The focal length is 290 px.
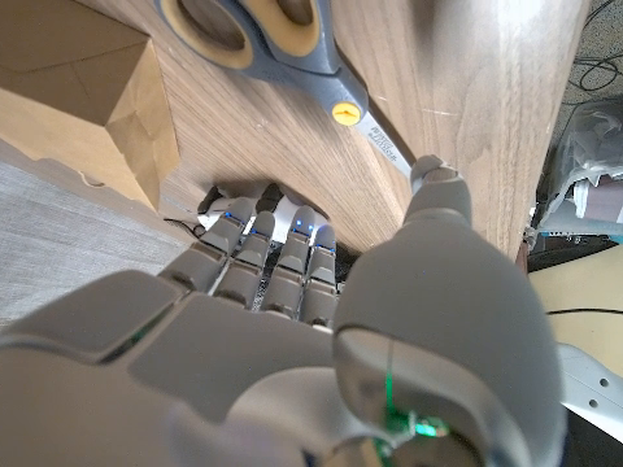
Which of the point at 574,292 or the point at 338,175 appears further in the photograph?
the point at 574,292

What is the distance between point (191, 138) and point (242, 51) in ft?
0.447

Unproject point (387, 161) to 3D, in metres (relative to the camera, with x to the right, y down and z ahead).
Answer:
(0.060, -0.052, 0.226)

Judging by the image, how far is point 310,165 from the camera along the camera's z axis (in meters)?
0.261

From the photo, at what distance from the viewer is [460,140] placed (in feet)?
0.618

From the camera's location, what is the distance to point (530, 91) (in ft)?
0.478

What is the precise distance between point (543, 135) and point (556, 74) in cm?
4.2

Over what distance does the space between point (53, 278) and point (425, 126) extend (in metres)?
0.679

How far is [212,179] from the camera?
1.142 feet

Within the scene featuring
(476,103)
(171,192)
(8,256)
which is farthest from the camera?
(8,256)

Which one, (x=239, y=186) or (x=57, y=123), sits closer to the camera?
(x=57, y=123)

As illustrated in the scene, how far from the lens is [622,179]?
1100 millimetres

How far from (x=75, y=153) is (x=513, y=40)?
0.835ft

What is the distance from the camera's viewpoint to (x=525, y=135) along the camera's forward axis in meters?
0.171

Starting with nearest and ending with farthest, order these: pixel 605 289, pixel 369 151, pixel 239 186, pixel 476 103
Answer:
pixel 476 103
pixel 369 151
pixel 239 186
pixel 605 289

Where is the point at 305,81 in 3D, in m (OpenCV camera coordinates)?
(-0.003, -0.075, 0.158)

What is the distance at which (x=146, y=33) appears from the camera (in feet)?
0.577

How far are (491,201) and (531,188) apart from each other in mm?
32

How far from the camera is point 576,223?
1.440 meters

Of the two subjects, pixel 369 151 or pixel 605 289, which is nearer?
pixel 369 151

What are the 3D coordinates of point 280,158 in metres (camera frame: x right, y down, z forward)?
(-0.027, -0.062, 0.264)

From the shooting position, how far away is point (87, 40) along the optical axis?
0.544 ft

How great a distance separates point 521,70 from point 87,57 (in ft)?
0.734
